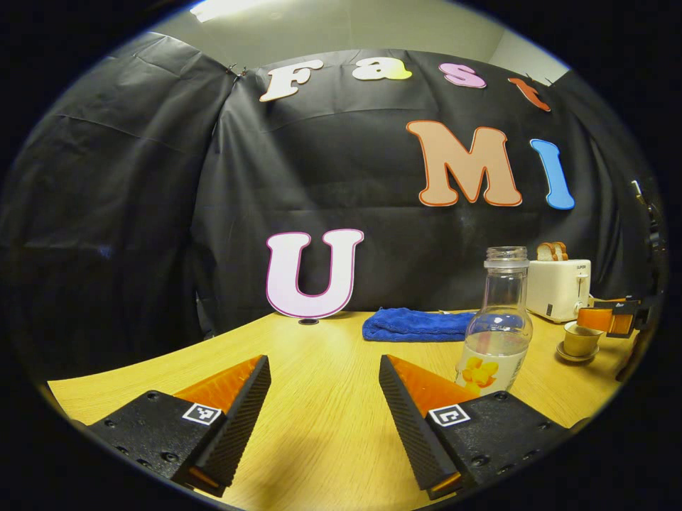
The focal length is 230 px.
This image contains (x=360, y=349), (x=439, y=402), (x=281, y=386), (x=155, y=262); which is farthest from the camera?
(x=155, y=262)

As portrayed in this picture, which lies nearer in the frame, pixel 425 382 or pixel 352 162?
pixel 425 382

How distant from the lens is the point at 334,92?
71.3 cm

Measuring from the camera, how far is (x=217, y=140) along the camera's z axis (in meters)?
0.79

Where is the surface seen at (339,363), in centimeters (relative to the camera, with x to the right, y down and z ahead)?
(0.0, 21.8, 36.2)

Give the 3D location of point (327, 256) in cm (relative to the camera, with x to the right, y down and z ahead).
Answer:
(-4.4, 0.4, 76.2)

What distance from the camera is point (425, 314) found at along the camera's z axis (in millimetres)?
543

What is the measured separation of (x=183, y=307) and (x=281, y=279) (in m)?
0.46

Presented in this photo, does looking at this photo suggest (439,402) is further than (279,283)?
No

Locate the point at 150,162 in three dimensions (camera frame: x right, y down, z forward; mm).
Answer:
(-691, -397, 547)

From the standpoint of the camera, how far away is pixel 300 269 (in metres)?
0.78

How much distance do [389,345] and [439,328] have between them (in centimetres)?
11.8

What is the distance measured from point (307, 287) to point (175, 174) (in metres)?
0.74

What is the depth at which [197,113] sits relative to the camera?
0.69m

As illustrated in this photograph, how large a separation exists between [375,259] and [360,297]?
15.4 cm

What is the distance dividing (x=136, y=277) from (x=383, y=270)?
85.8 cm

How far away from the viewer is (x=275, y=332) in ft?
1.75

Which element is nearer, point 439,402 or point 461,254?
point 439,402

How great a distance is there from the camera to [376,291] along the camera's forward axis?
73.7cm

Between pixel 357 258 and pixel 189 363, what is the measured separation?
58.7 centimetres

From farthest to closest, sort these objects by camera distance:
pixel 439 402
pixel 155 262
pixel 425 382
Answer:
pixel 155 262
pixel 425 382
pixel 439 402

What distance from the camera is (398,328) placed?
463 mm
